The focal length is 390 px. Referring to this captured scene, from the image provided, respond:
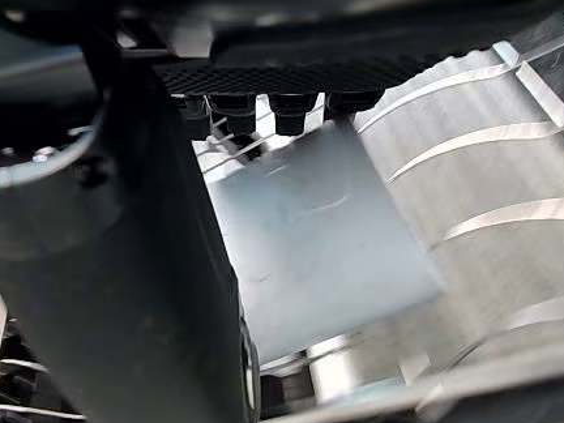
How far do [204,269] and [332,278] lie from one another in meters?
0.065

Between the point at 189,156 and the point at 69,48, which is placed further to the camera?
the point at 189,156

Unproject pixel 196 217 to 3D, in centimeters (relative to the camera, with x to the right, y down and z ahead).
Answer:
(-1.4, 0.1, 6.3)

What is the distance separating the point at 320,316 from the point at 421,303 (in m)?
0.030

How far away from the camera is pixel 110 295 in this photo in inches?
1.99

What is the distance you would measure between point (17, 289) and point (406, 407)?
0.418ft

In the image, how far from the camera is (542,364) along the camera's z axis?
4.96 inches

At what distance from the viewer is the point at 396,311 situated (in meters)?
0.124

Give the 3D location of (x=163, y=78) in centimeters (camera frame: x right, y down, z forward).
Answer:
(-2.1, -2.4, 6.9)

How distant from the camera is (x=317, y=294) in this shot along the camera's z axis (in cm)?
12.1

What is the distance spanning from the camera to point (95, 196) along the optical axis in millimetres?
45

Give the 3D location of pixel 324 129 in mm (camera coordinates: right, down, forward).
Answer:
(14, -28, 136)

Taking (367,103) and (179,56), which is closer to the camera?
(179,56)

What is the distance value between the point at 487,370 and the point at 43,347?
0.423ft

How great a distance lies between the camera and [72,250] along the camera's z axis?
0.046 meters

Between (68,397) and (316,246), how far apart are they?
0.257ft

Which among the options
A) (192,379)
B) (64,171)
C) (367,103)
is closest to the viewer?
(64,171)

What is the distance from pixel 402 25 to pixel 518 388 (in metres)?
0.120

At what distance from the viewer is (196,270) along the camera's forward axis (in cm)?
6.2

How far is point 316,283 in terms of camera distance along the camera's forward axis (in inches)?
4.78

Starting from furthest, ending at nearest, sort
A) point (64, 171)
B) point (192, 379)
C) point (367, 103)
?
point (367, 103), point (192, 379), point (64, 171)

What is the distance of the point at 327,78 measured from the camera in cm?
7.7

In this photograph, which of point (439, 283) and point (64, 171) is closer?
point (64, 171)
